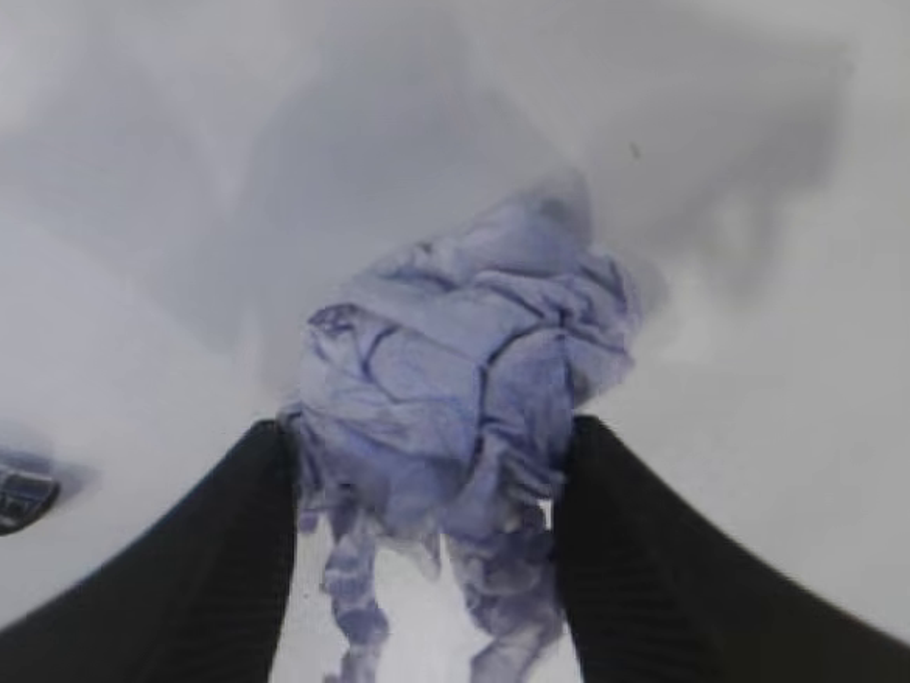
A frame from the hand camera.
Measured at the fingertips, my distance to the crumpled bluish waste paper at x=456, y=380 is 2cm.
